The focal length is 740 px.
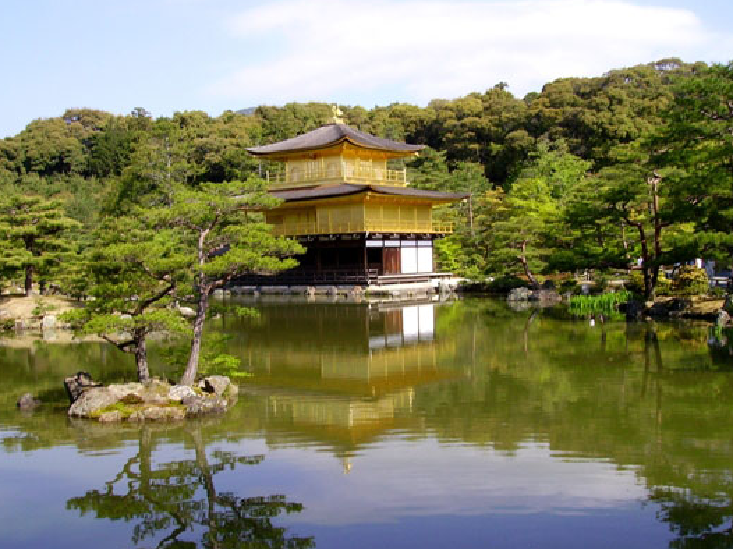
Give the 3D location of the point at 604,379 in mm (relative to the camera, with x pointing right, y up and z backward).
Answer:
(3314, -1469, -10374)

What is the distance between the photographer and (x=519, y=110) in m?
48.7

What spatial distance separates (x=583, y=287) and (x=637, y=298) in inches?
184

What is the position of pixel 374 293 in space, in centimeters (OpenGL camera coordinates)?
(27, -68, -2665)

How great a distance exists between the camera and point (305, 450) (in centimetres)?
736

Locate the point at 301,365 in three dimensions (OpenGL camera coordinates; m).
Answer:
(-1.07, -1.51, -12.22)

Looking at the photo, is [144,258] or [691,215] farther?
[691,215]

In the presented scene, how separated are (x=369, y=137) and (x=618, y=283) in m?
14.9

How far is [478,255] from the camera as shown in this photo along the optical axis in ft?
98.6

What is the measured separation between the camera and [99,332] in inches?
358

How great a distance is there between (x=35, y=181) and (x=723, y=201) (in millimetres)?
38130

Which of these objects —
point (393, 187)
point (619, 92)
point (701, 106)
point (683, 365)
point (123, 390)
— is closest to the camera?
point (123, 390)

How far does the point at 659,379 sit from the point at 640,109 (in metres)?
37.0

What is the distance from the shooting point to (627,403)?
8895mm

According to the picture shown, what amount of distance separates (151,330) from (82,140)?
190 feet

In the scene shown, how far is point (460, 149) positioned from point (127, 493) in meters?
46.5

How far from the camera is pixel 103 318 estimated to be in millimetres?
9102

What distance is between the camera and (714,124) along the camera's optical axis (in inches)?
643

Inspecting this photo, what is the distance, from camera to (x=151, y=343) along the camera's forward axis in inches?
605

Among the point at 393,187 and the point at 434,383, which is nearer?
the point at 434,383

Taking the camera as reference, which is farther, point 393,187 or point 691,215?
point 393,187

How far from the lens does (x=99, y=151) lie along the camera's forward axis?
54.6 metres

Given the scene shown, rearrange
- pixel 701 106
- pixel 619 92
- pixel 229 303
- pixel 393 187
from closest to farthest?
1. pixel 701 106
2. pixel 229 303
3. pixel 393 187
4. pixel 619 92
